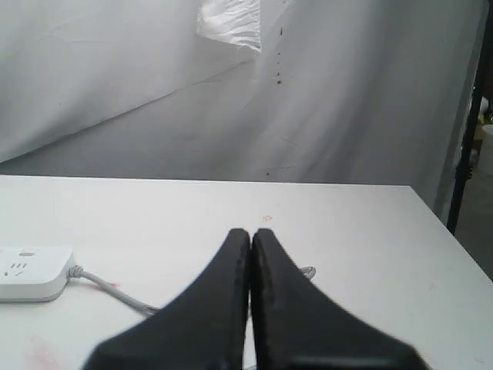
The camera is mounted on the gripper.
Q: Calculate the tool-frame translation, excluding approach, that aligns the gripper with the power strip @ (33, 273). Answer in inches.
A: 9.0 inches left / 7.0 inches down
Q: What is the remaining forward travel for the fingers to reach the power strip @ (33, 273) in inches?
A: 9.9 inches
